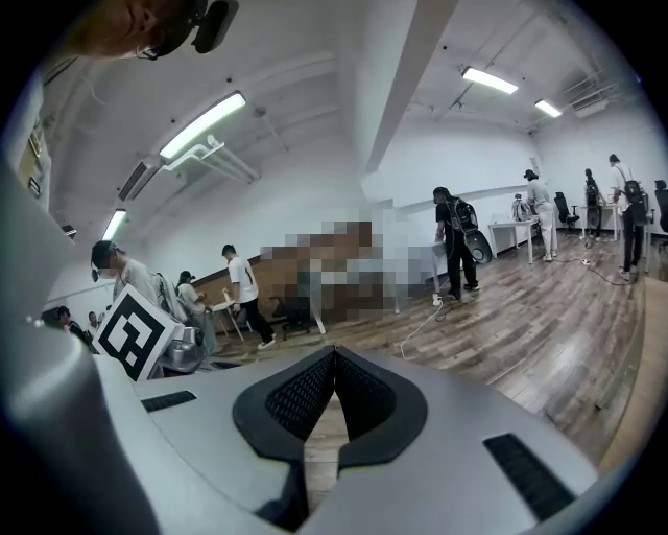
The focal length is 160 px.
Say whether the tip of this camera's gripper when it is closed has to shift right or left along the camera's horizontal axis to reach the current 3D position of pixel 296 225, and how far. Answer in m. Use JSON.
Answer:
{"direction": "left", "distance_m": 0.693}

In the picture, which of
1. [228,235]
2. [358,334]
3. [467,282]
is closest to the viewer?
[358,334]

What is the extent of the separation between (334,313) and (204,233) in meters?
3.11

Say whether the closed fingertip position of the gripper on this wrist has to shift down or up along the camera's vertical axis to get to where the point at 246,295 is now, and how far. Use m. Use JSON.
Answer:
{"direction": "down", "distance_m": 0.367}

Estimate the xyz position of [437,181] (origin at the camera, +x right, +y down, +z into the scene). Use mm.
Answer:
(2059, -1698, 2639)

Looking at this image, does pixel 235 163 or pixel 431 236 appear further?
pixel 431 236

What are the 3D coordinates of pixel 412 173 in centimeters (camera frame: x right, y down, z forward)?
(149.1, -177.6, 263.8)

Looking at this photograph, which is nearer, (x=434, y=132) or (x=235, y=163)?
(x=235, y=163)

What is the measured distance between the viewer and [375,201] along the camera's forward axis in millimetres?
2465

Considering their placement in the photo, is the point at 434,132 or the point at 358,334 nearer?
the point at 358,334

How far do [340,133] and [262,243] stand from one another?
2.56m

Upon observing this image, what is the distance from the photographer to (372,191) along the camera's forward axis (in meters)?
2.45

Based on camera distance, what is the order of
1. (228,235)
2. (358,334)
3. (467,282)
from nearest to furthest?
(358,334) → (467,282) → (228,235)

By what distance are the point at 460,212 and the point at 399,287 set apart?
1.67 meters

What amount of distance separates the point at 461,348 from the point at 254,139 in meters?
3.96

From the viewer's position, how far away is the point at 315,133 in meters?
2.38

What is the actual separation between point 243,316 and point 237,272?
1.978 feet

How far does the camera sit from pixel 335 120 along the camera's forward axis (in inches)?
85.77

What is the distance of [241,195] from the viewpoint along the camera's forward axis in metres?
2.57

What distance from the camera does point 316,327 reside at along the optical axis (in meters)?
2.43

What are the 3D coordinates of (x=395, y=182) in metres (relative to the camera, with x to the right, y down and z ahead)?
(1.110, -1.564, 2.671)

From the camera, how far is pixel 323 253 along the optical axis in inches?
108.90

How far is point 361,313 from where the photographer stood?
2.50 m

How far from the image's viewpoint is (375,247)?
108.52 inches

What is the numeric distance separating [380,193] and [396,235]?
79.3 centimetres

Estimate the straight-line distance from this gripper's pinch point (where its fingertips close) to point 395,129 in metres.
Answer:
1.99

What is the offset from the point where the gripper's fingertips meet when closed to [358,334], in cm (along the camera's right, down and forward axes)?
(29.4, 86.1, 182.3)
